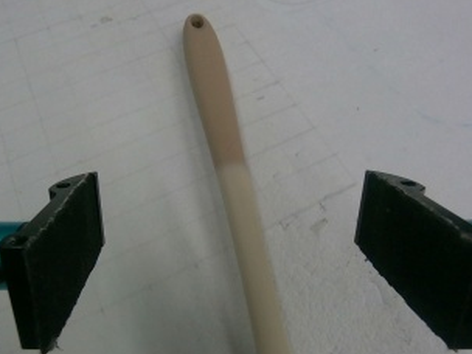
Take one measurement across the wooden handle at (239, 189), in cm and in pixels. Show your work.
Physical size ≈ 1.6 cm
Endpoints: (223, 193), (252, 187)
Apparent size = √((252 - 223)² + (193 - 187)²) = 30 px
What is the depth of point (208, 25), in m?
0.221
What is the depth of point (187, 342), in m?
0.146
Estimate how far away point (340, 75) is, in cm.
21.1
